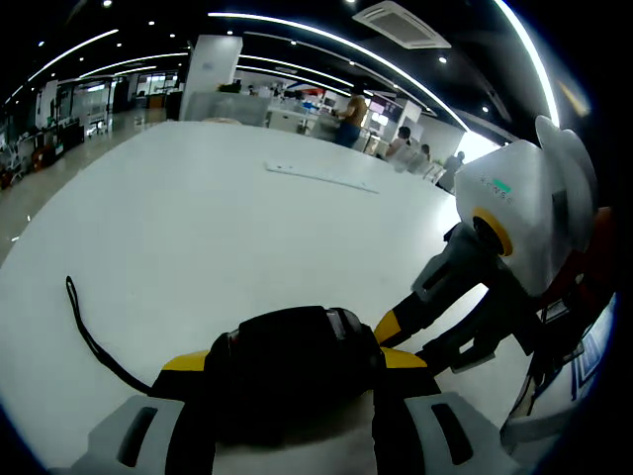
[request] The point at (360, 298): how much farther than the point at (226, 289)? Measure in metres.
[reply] 0.038 m
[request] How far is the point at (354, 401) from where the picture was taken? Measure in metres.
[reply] 0.126 m
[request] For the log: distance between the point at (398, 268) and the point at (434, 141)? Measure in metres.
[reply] 6.605 m
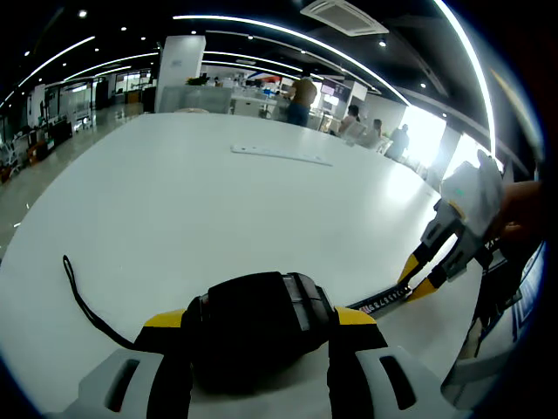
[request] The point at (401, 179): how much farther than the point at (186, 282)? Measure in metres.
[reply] 0.580 m
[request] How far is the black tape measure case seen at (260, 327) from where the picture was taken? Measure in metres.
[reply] 0.069 m
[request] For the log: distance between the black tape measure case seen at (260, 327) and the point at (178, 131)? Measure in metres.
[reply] 0.597 m
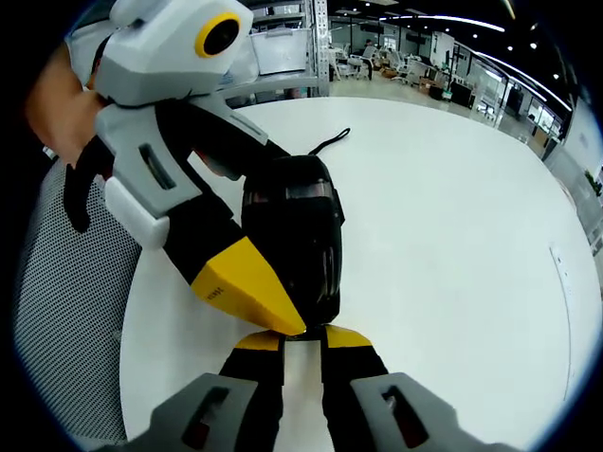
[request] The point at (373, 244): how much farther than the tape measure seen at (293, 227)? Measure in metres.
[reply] 0.076 m
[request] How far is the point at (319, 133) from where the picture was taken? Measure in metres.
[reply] 0.282 m
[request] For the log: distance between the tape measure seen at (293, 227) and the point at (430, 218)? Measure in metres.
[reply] 0.161 m
